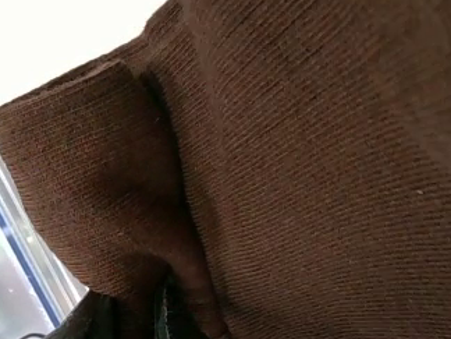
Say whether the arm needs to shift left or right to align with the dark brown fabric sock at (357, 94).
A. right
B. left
A

